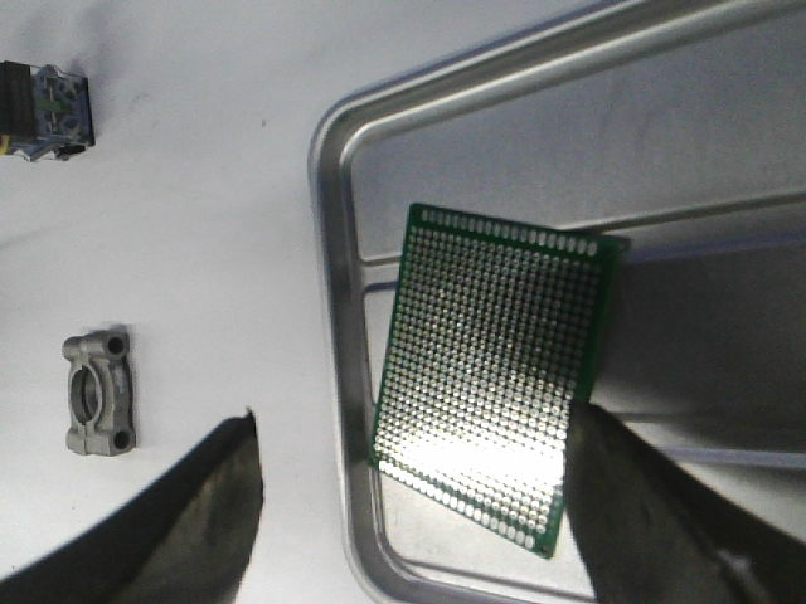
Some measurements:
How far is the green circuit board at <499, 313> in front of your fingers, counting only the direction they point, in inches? Around 1.9 inches to go.
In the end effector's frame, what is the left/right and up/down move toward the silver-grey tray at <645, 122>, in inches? It's 2.0 inches to the right and 2.2 inches up in the gripper's frame.
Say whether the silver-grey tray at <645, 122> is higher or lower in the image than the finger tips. The silver-grey tray at <645, 122> is higher in the image.
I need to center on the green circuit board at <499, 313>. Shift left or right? Confirmed: right.
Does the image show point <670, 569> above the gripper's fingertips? No.
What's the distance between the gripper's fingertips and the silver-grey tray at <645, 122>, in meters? 0.088 meters from the fingertips.
